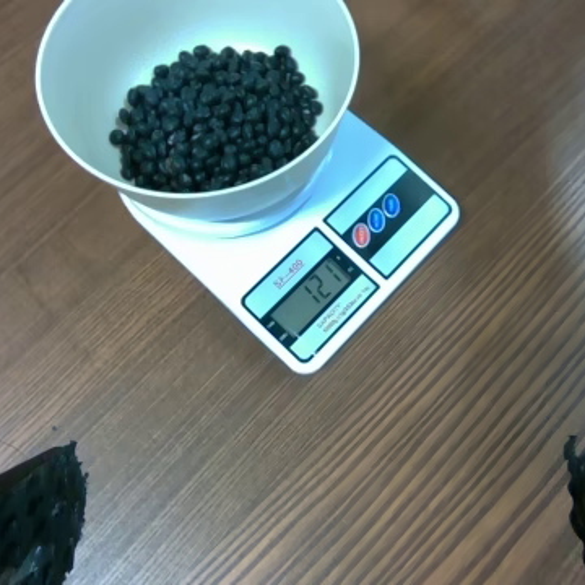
Q1. Determine which is closer to the fingertips between the white bowl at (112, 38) and the white scale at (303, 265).
A1. the white scale

